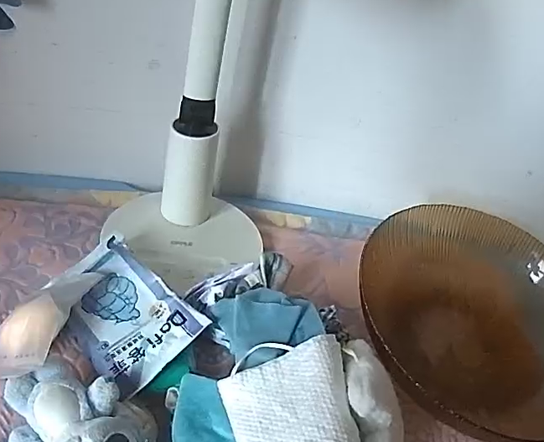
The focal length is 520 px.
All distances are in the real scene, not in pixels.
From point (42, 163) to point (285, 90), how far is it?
287 millimetres

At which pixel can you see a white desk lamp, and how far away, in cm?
[209,80], 42.9 cm

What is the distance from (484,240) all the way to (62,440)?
1.465 ft

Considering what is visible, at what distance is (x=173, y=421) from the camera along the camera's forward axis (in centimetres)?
32.6

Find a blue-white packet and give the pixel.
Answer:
[138,327]

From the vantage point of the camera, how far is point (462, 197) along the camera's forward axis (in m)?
0.586

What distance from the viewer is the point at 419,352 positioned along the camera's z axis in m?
0.450

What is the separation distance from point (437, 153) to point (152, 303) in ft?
1.136

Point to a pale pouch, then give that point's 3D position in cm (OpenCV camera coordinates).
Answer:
[29, 327], at (-17.9, 7.3, 34.6)

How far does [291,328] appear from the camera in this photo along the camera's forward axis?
0.367 m

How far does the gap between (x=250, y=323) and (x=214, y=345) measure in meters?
0.061

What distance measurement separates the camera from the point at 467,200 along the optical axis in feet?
1.929

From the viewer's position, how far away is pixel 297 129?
539 mm

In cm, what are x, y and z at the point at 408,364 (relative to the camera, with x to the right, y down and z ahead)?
(12.3, 12.4, 43.6)

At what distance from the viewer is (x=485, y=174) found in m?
0.564

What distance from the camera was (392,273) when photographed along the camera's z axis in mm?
482

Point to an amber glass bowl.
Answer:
[486,323]

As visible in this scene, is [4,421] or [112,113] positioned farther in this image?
[112,113]

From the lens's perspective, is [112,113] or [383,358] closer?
[383,358]

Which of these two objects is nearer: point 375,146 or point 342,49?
point 342,49

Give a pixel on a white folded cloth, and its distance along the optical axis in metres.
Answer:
(293, 419), 0.310 metres

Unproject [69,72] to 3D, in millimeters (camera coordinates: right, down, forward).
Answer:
(-201, -159, 489)
